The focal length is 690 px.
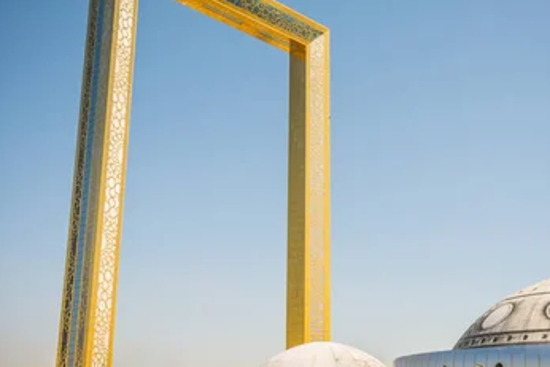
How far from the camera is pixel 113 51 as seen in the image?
5167 centimetres

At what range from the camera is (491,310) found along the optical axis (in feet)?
235

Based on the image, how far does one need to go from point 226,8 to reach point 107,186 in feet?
76.6

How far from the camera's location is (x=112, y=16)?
52.5m

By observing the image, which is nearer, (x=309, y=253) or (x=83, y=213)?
(x=83, y=213)

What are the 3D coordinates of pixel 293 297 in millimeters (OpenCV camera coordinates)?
(1733, 10681, 63930)

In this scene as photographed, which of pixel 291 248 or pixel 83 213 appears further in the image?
pixel 291 248

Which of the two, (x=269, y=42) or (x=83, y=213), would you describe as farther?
(x=269, y=42)

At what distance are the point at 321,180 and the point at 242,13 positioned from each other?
56.3 feet

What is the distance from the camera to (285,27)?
6811 cm

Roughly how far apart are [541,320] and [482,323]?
308 inches

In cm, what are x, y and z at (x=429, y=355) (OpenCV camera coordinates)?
(1465, 1624, 6354)

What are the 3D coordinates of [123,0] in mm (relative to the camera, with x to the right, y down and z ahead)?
(-11274, -13663, 53560)

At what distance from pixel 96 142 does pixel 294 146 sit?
76.1ft

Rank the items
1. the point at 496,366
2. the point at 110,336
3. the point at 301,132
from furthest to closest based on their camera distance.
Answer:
1. the point at 301,132
2. the point at 496,366
3. the point at 110,336

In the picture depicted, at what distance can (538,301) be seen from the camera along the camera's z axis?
67444mm

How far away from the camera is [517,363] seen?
185 feet

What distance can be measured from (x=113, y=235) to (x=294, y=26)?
30.9 m

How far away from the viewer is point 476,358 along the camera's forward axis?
194 ft

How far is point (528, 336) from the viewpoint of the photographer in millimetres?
61505

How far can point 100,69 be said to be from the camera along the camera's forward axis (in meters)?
52.2

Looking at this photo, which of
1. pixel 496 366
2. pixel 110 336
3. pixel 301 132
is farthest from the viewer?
pixel 301 132

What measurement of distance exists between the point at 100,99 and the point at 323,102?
992 inches
